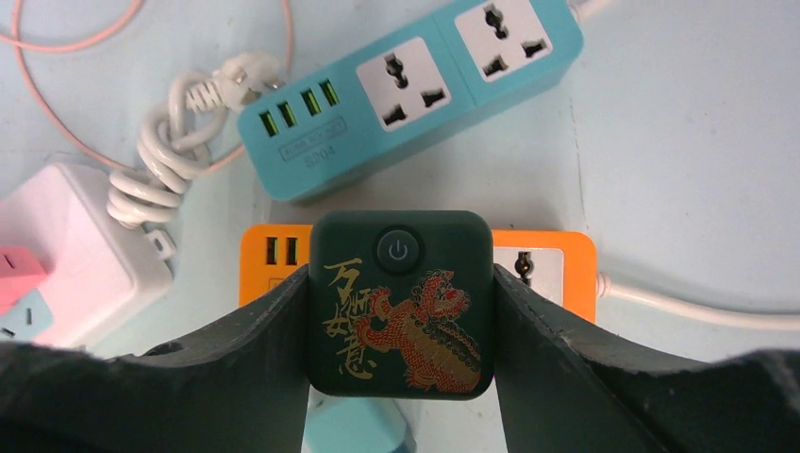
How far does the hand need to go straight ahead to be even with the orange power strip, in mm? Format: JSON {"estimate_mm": 25}
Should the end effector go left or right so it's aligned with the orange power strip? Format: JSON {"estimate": "left"}
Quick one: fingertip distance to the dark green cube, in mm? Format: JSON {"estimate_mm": 40}
